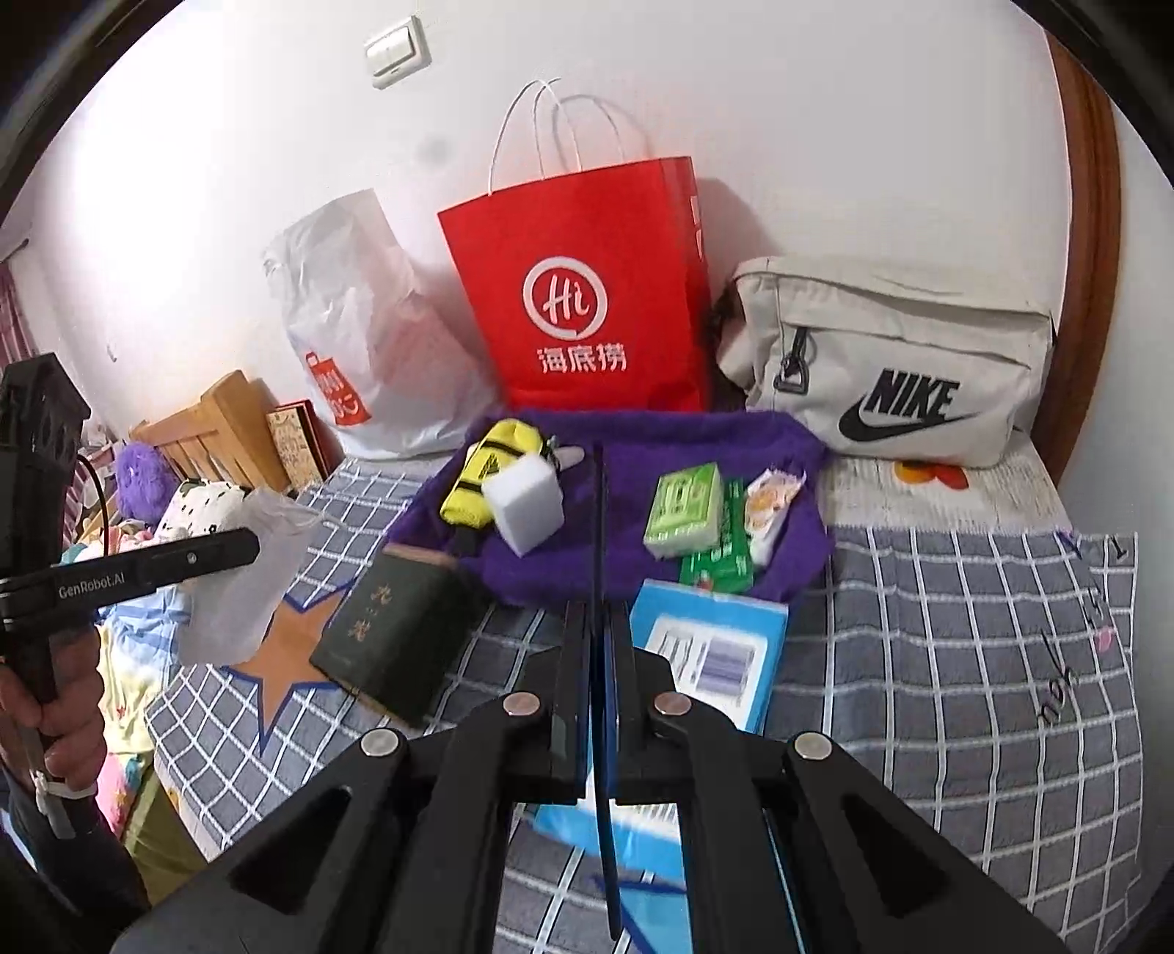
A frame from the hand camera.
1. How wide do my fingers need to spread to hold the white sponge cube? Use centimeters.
5.5
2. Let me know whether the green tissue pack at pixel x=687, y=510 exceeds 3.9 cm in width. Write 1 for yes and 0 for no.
1
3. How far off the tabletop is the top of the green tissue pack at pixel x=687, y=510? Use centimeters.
4.4
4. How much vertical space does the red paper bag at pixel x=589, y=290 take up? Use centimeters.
26.1
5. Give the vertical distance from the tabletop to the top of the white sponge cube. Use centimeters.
8.5
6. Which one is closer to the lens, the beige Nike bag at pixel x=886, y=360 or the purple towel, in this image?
beige Nike bag
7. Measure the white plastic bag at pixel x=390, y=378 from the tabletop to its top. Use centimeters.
30.8
